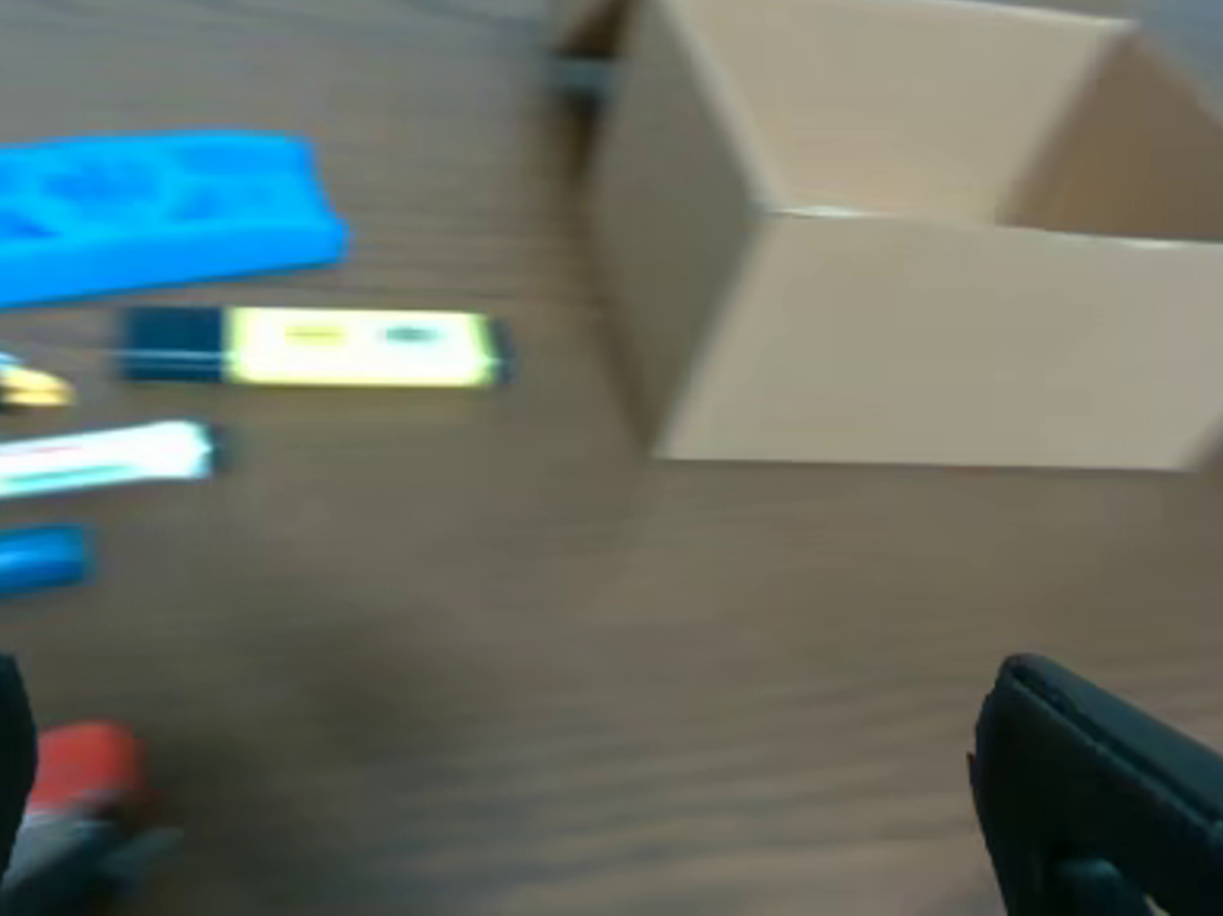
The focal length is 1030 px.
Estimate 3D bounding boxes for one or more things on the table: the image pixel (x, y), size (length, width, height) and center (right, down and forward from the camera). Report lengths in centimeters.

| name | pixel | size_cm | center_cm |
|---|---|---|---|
| yellow highlighter | [156, 343] | [11.4, 2.0, 1.6] | [-8.7, -3.0, 30.3] |

